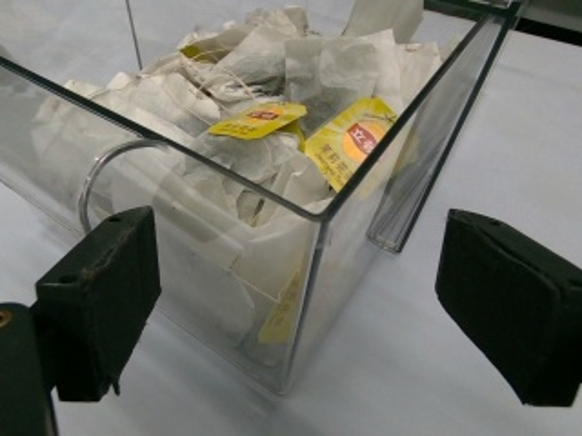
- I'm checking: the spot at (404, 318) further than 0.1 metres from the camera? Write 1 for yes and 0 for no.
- 1
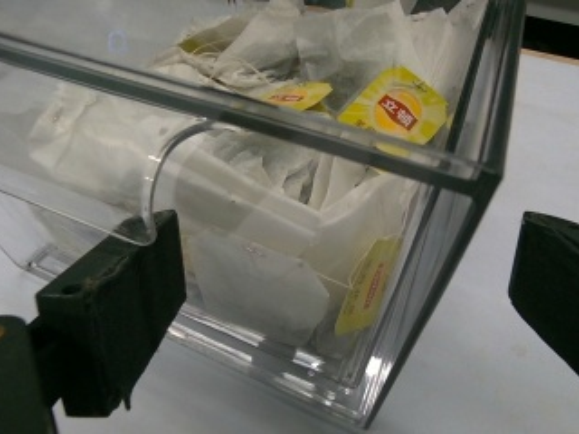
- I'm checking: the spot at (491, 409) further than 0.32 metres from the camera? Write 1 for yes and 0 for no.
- 0
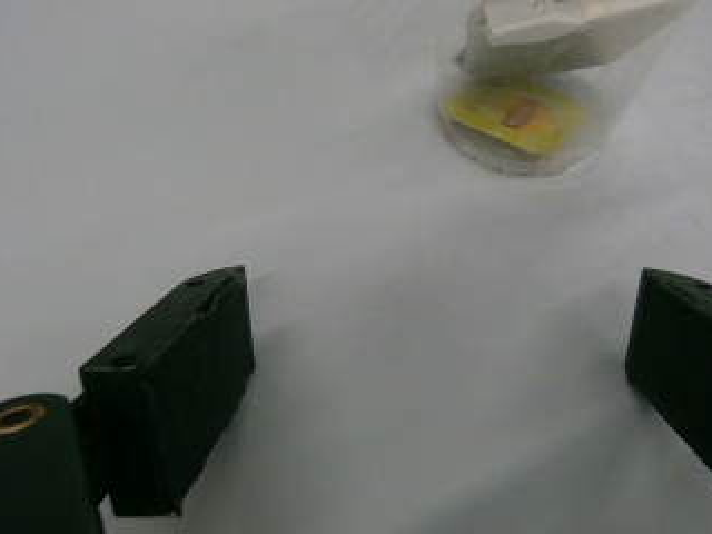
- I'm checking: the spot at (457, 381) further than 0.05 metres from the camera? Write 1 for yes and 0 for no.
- 1
